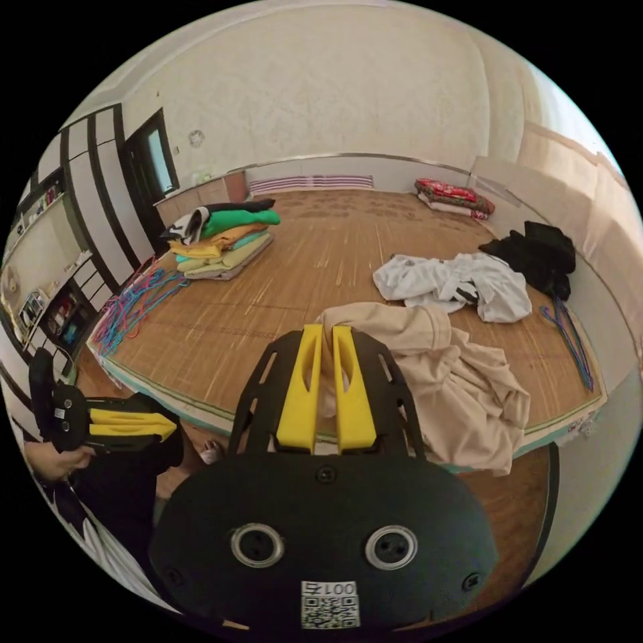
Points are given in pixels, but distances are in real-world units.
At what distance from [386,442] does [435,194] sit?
1.493 meters

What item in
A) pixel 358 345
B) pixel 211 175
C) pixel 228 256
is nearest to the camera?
pixel 358 345

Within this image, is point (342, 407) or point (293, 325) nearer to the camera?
point (342, 407)

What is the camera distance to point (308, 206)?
1049 millimetres

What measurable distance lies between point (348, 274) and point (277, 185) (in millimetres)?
1594

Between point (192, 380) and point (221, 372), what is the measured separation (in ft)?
0.216

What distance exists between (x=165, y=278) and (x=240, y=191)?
4.502ft

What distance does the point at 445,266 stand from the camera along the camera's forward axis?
46.7 cm

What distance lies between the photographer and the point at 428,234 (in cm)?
71.8

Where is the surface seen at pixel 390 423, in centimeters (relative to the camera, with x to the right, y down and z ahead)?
(2.5, 3.6, 6.2)

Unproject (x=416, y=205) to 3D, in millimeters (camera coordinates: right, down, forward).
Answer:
(674, -866, 1082)

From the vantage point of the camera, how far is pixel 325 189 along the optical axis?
4.716 feet

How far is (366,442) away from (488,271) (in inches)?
22.79

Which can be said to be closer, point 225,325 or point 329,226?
point 225,325

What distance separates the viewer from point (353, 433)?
6.0cm

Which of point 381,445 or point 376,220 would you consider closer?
point 381,445

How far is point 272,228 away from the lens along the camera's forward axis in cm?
81.9

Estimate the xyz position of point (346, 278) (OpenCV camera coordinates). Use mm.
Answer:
(65, -132, 500)

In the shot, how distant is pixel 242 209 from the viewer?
1.465ft

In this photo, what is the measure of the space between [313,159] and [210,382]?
6.109 feet

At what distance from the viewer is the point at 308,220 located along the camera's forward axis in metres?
0.851

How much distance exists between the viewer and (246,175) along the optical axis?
1419 millimetres

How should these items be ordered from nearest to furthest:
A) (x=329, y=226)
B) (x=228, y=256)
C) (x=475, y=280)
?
(x=475, y=280) → (x=228, y=256) → (x=329, y=226)
